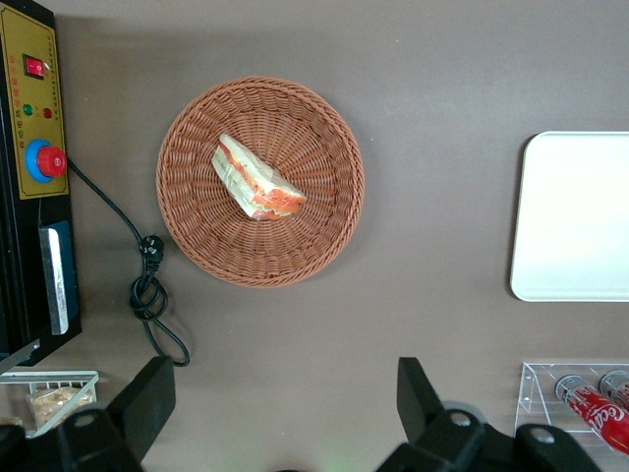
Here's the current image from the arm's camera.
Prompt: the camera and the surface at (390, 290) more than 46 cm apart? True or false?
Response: True

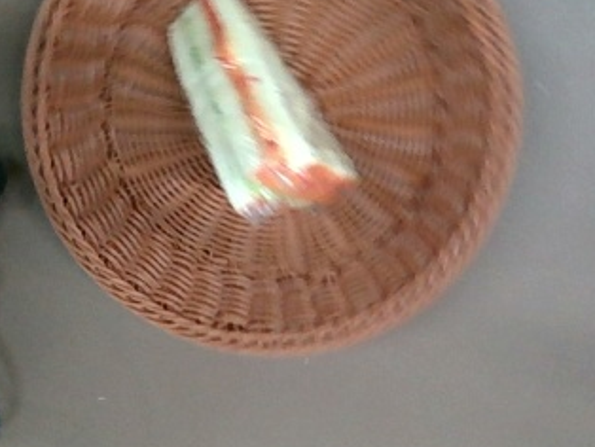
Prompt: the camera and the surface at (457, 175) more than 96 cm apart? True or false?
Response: False

